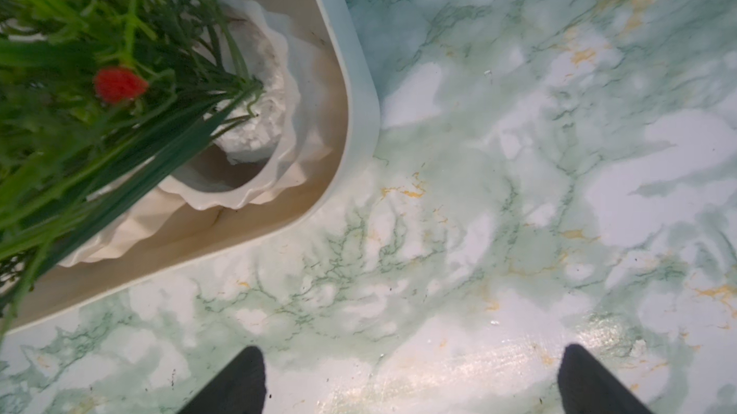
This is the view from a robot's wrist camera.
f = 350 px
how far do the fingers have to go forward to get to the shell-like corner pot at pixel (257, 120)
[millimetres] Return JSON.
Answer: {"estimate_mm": 86}
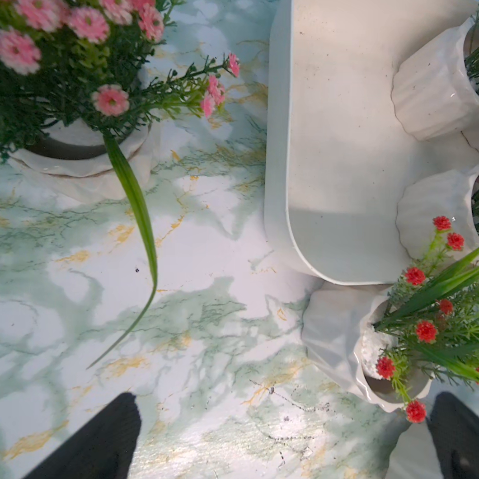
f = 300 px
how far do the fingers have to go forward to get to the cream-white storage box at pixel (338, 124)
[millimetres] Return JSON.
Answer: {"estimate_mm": 262}
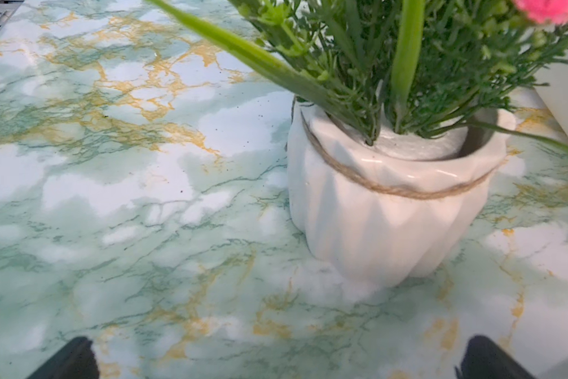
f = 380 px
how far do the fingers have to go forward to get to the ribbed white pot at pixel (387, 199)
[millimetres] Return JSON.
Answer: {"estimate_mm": 53}
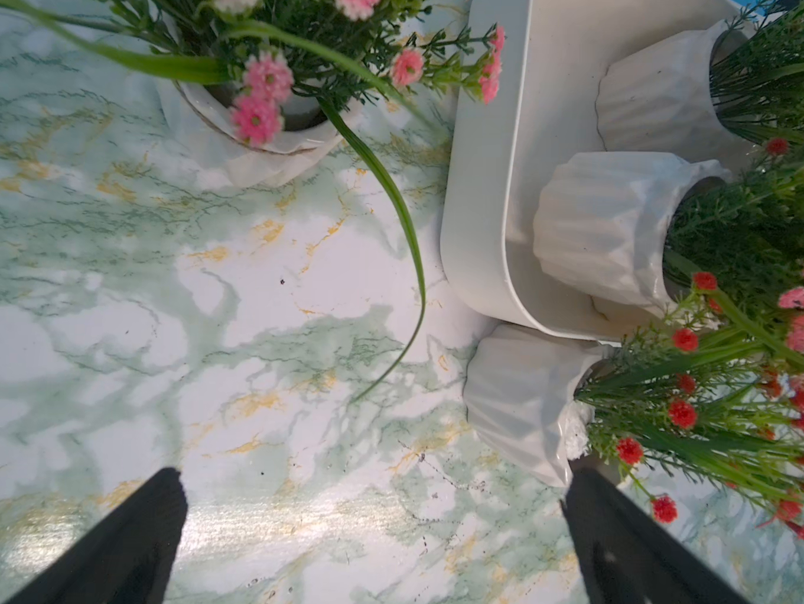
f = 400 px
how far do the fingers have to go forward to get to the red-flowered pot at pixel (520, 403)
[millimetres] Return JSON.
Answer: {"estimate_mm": 116}
